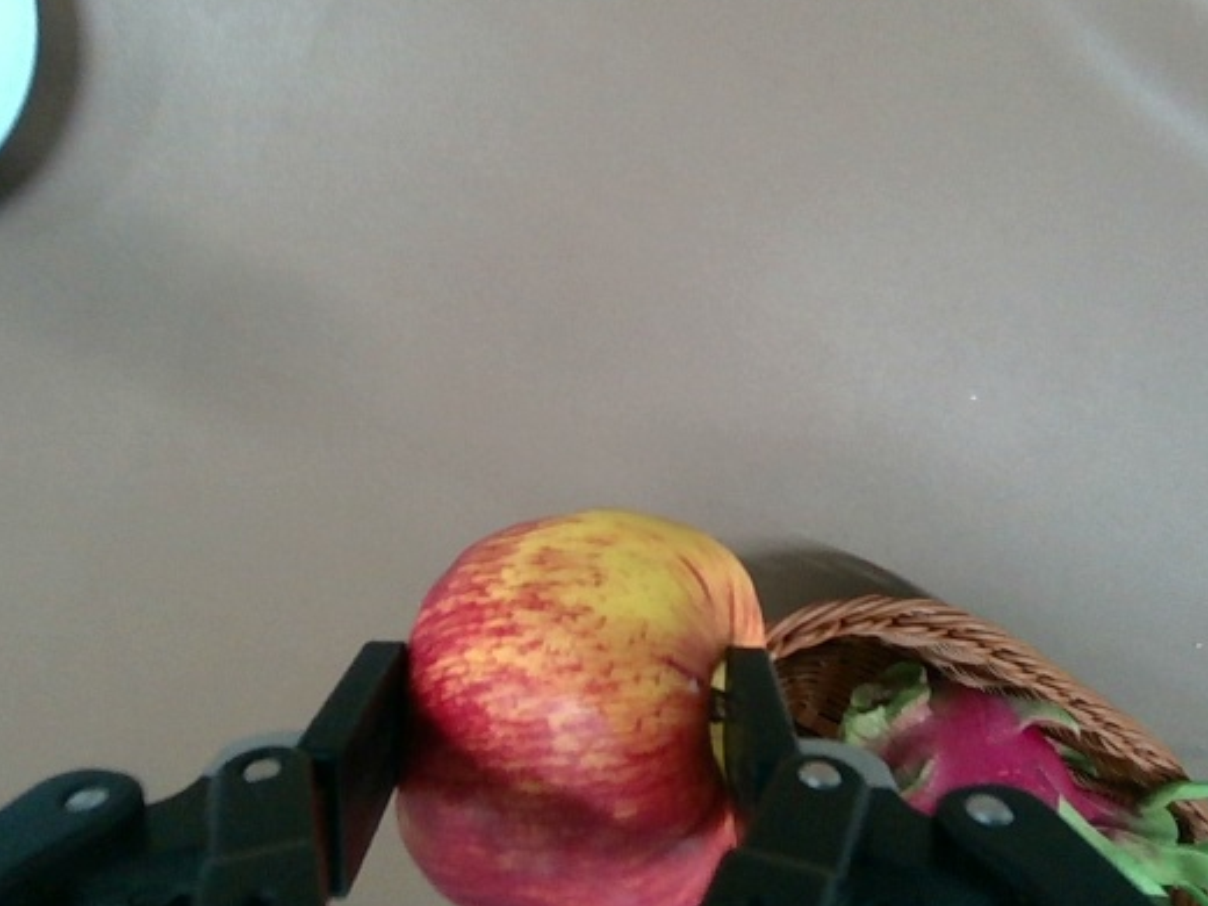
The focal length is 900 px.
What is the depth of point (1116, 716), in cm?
45.7
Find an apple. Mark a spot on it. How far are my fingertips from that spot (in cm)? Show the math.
Where the fingertips would meet: at (564, 724), depth ≈ 16.4 cm
Apple: at (563, 804), depth ≈ 13.2 cm
Ahead = object depth - fingertip depth = 13.2 - 16.4 = -3.2 cm
Right of the fingertips ≈ 0.2 cm
Down from the fingertips ≈ 0.0 cm
Straight-line distance = sqrt(ahead^2 + right^2 + down^2) = sqrt((-3.2)^2 + 0.2^2 + 0.0^2) = 3.2 cm
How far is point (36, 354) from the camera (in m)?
0.457
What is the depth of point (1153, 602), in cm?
52.1
